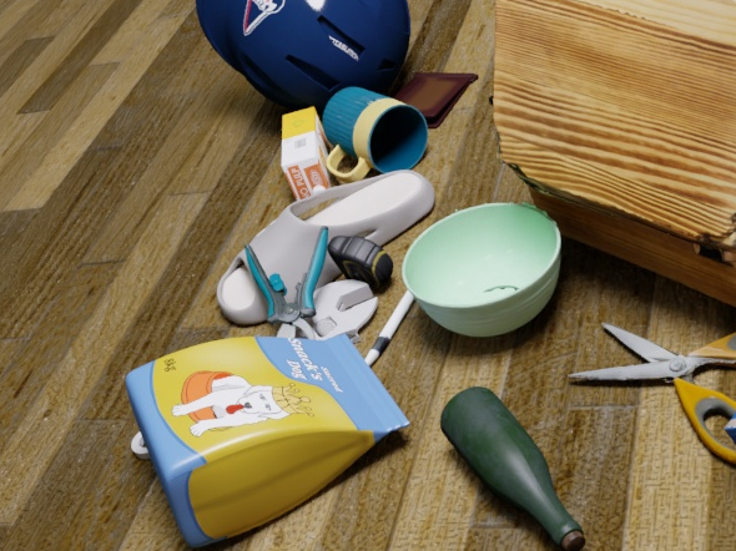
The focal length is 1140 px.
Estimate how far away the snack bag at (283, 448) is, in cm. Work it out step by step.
Edges: (154, 468), (376, 375)
Actual size ≈ 21.0 cm
Size in the image = √((376 − 154)² + (468 − 375)²) = 241 px
Depth = focal length × actual size / size in the image = 1140 × 21.0 / 241 = 99.3 cm
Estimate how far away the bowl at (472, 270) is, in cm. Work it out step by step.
Edges: (401, 270), (559, 270)
Actual size ≈ 14.9 cm
Size in the image = 559 − 401 = 158 px
Depth = focal length × actual size / size in the image = 1140 × 14.9 / 158 = 107.5 cm
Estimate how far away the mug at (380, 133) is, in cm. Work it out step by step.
Edges: (322, 125), (428, 126)
Actual size ≈ 12.4 cm
Size in the image = √((428 − 322)² + (126 − 125)²) = 106 px
Depth = focal length × actual size / size in the image = 1140 × 12.4 / 106 = 133.4 cm
